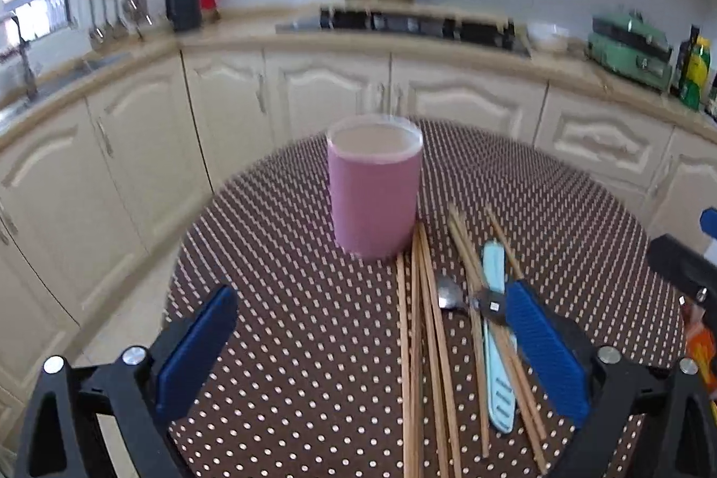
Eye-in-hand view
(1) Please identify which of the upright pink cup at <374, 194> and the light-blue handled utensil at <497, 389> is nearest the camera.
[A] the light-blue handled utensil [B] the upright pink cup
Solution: A
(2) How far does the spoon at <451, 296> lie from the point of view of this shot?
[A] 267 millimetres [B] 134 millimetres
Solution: A
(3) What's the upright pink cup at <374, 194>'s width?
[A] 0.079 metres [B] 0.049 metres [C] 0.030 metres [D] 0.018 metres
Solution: A
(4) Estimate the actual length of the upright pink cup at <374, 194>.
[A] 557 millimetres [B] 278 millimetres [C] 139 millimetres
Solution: C
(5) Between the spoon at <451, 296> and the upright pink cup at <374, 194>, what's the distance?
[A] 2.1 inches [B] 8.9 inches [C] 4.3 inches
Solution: C
